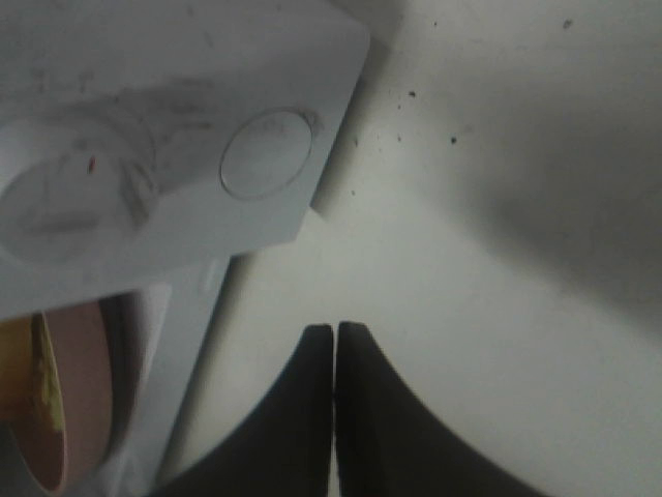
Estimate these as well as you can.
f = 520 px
**Of the spot at (268, 454) and the spot at (2, 438), which has the smaller depth? Answer in a sentence.**
The closer one is the spot at (268, 454).

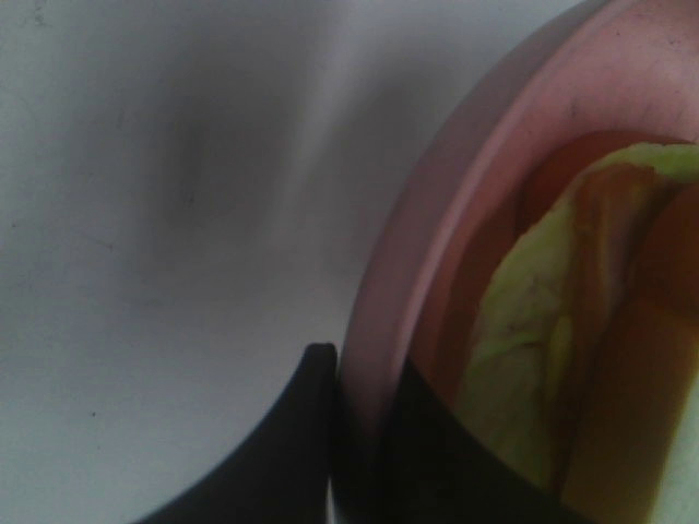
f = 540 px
**Of the spot at (561, 353) and the spot at (203, 133), which has the smaller depth? Answer in a sentence.**
The closer one is the spot at (561, 353).

